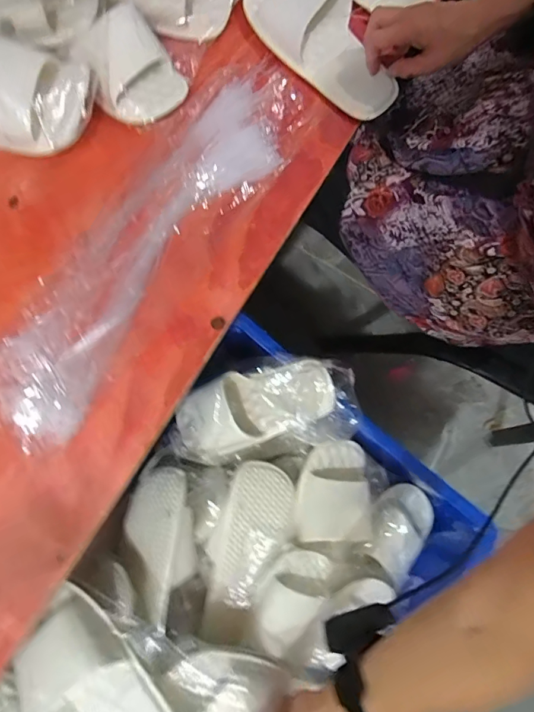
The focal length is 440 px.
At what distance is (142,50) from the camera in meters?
0.478

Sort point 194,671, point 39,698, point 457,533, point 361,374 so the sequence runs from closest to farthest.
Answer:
point 39,698, point 194,671, point 457,533, point 361,374

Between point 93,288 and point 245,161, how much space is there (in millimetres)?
228

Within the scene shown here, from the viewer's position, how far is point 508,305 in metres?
0.438

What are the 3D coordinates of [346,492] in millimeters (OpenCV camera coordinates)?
(110, 185, 618)

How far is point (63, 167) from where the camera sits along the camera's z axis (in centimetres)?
50.7

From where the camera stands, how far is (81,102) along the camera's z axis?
45.5 cm

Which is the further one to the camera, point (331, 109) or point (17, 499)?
point (331, 109)

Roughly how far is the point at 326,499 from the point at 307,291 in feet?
1.849

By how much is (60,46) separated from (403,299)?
0.506 metres

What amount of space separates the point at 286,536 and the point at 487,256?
16.49 inches

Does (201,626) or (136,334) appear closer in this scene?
(136,334)

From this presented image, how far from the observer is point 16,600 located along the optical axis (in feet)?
1.471

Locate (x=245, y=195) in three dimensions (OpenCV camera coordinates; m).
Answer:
(-0.025, -0.189, 0.498)

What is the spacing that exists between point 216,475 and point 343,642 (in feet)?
0.759

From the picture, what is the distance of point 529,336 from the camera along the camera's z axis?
46.8 centimetres

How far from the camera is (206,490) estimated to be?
0.585 metres

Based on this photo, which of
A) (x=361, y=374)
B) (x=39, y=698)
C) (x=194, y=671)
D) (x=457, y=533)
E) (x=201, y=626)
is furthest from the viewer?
(x=361, y=374)

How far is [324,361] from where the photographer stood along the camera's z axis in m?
0.569

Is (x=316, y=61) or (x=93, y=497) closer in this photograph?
(x=93, y=497)

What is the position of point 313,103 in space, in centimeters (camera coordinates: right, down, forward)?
(5.7, -31.0, 51.2)

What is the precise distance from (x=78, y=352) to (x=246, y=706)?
41.4 centimetres

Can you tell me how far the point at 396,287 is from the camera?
0.523 m
